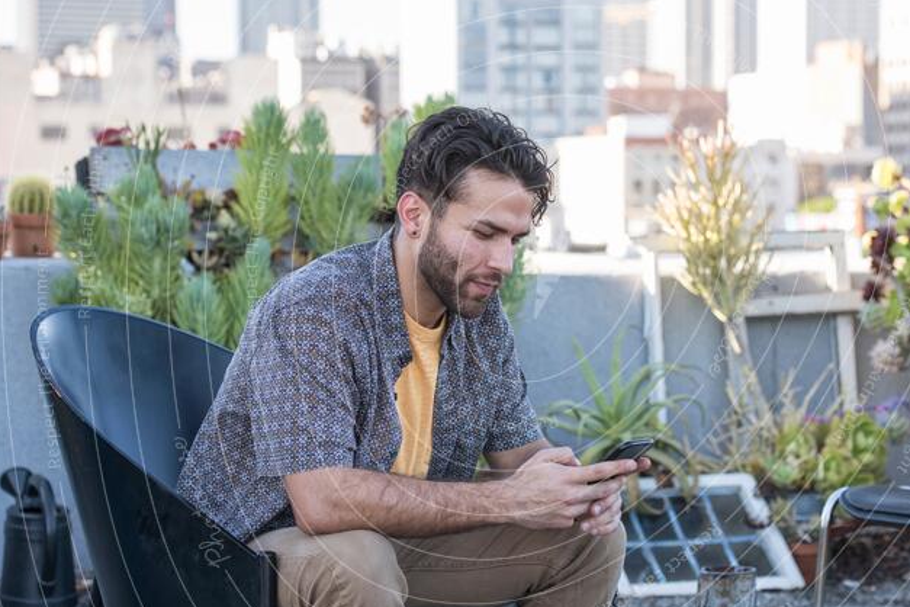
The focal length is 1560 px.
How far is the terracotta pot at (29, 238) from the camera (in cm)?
400.4
